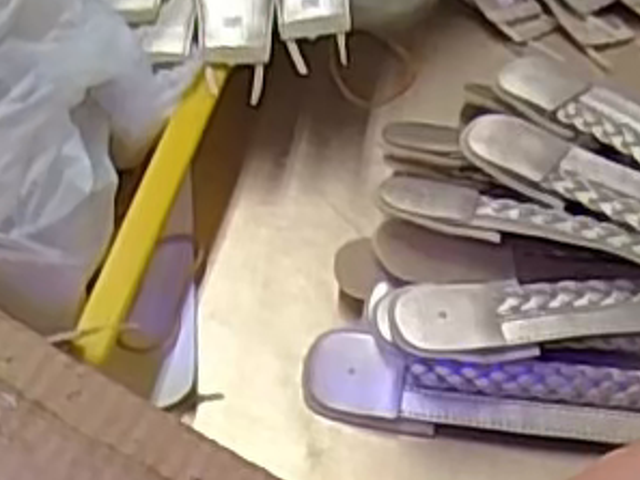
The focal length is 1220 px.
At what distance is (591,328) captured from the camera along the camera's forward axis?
404 mm

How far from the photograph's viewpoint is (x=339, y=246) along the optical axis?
462 millimetres

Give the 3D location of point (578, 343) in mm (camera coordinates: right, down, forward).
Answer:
(85, 34, 404)

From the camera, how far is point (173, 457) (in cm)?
35.2

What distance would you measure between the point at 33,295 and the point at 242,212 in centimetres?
10.4

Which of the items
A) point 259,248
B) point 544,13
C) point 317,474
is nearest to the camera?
point 317,474

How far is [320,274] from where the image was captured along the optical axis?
1.487 feet

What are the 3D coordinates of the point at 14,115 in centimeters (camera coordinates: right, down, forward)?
(-10.0, -4.1, 39.9)

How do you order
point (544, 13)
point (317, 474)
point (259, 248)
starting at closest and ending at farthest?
1. point (317, 474)
2. point (259, 248)
3. point (544, 13)

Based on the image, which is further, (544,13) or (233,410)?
(544,13)

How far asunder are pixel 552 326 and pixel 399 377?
5.3cm

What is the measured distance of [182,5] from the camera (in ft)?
1.593

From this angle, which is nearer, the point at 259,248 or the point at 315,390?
the point at 315,390

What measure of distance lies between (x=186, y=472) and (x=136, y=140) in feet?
0.497

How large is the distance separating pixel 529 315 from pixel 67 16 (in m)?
0.193

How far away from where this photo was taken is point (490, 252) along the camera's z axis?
16.54 inches

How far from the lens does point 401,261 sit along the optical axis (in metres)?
0.427

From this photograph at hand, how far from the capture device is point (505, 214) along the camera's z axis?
42.6 cm

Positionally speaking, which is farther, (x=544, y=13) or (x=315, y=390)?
(x=544, y=13)

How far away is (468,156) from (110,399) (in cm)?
16.7

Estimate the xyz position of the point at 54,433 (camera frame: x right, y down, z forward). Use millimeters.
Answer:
(-76, 55, 344)

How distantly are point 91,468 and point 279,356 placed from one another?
0.344 ft

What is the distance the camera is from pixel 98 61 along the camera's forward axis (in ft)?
1.406
